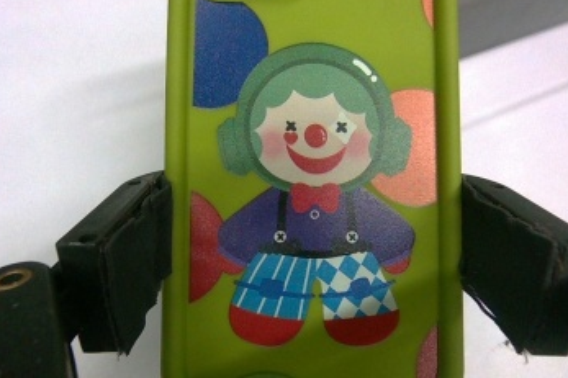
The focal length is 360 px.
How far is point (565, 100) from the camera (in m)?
0.200
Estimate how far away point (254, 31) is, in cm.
8.5
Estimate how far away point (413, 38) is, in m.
0.085
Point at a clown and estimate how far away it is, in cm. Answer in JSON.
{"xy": [316, 135], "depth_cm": 8.3}
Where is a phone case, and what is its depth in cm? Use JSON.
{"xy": [311, 288], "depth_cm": 8.0}
